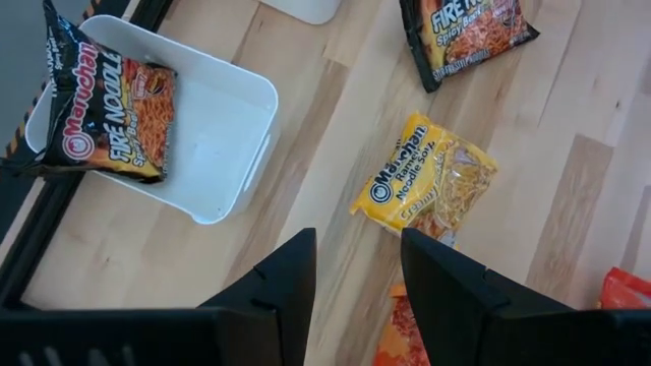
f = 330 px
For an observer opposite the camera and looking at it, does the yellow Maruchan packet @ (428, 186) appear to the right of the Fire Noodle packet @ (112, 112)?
no
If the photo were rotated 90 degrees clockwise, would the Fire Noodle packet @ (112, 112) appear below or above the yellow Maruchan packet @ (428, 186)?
above
